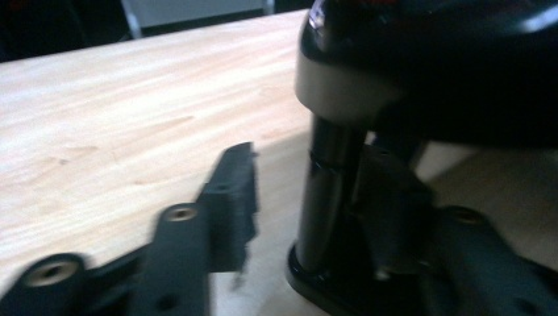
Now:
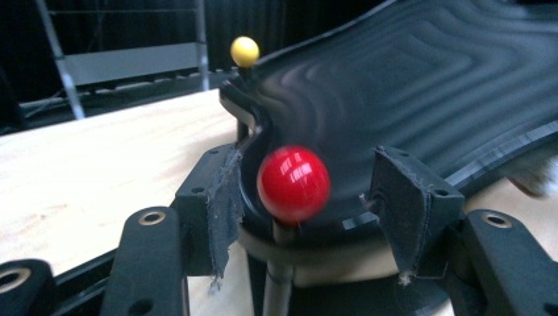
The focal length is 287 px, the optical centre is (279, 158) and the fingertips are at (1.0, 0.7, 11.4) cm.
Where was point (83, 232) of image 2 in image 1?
[110, 191]
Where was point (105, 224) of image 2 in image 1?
[140, 182]
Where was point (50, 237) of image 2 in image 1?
[67, 193]
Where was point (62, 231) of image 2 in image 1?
[83, 186]
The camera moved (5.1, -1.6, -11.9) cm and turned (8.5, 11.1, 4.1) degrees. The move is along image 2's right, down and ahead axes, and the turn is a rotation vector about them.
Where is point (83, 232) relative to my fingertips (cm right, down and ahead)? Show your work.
Match in image 1: (110, 191)
Lens distortion: small
With the camera's turn undone = (110, 191) rotated by (-8.5, -11.1, -4.1) degrees = (21, 261)
Shift in x = 21 - 83 = -62 px
Pixels from centre = 21 - 279 = -258 px
Depth = (focal length * move right - pixels from centre * move ahead) / shift = (287 * 5.1 - (-258) * (-11.9)) / (-62) = (1463.7 - 3070.2) / (-62) = -1606.5 / (-62) = 25.9 cm
Right of the camera: about -17.9 cm
Down from the camera: about 6.8 cm
Offset = (right, down, depth) - fingertips = (-17.9, 6.8, 25.9) - (1.0, 0.7, 11.4) = (-18.9, 6.1, 14.5) cm
Would the fingertips close on that exact spot? no
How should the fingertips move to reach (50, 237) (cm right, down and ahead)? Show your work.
Match in image 1: (67, 193)
Lens distortion: small
With the camera's turn undone = (67, 193) rotated by (-8.5, -11.1, -4.1) degrees = (-40, 270)
Shift in x = -40 - 50 = -90 px
Pixels from centre = -40 - 279 = -319 px
Depth = (focal length * move right - pixels from centre * move ahead) / shift = (287 * 5.1 - (-319) * (-11.9)) / (-90) = (1463.7 - 3796.1) / (-90) = -2332.4 / (-90) = 25.9 cm
Right of the camera: about -20.9 cm
Down from the camera: about 7.3 cm
Offset = (right, down, depth) - fingertips = (-20.9, 7.3, 25.9) - (1.0, 0.7, 11.4) = (-21.9, 6.6, 14.5) cm
Would the fingertips close on that exact spot? no
